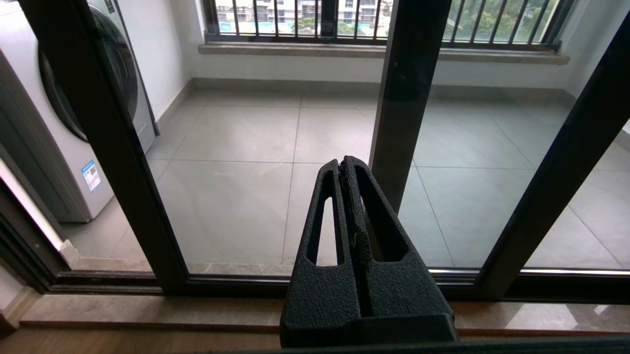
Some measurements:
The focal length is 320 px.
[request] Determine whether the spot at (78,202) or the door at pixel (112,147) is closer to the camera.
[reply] door at pixel (112,147)
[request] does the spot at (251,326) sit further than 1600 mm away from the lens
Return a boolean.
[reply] false
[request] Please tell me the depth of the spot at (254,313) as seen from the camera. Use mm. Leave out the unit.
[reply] 895
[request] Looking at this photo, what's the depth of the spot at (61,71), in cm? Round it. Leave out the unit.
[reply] 51
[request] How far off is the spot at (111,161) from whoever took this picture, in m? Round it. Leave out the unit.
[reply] 0.63
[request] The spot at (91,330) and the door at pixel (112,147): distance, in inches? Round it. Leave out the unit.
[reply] 23
